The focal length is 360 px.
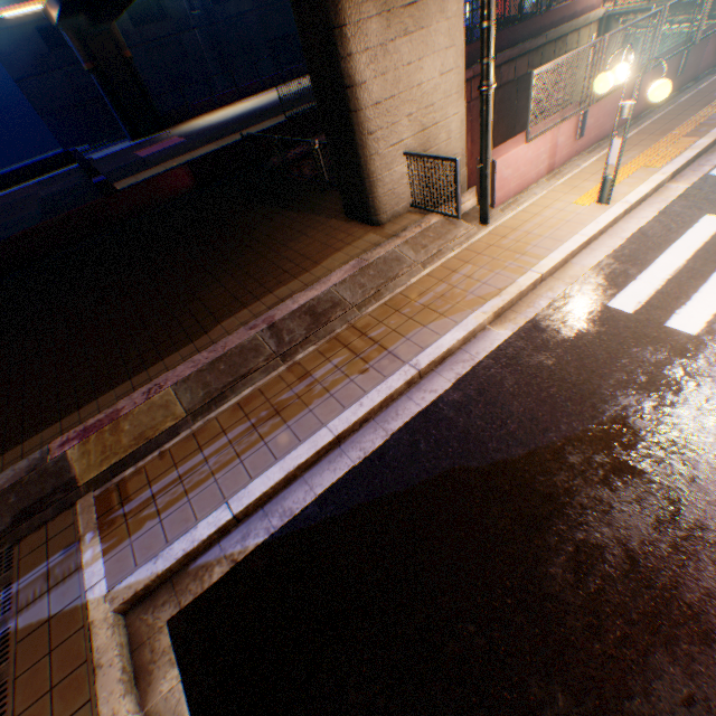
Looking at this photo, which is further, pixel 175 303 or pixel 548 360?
pixel 175 303

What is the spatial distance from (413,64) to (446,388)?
621 centimetres

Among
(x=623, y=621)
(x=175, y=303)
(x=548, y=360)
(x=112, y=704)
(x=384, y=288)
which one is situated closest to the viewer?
(x=623, y=621)

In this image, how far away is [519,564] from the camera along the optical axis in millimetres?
3377

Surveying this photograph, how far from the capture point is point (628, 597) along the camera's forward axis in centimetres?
304

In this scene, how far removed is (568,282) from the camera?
5.95 meters

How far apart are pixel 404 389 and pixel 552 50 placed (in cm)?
2664

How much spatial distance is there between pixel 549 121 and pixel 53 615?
464 inches

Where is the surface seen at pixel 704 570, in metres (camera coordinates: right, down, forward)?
(2.95, 1.81, 3.05)

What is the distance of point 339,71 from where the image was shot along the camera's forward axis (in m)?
6.24

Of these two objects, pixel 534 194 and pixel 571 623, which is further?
pixel 534 194

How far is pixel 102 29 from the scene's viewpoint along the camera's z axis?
23.2 m

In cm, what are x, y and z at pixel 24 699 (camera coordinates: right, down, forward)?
(-311, 318, 333)

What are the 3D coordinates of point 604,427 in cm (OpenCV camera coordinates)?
(283, 80, 411)

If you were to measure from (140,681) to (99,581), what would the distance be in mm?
1161

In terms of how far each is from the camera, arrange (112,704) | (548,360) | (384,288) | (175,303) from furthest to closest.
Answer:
(175,303) → (384,288) → (548,360) → (112,704)

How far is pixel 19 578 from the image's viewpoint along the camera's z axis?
4.21 metres

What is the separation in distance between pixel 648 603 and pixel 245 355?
5630 millimetres

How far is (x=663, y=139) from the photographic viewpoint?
8359mm

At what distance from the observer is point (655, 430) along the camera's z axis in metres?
3.96

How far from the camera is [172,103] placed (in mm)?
37250

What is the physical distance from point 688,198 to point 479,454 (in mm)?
6976

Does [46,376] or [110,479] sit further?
[46,376]
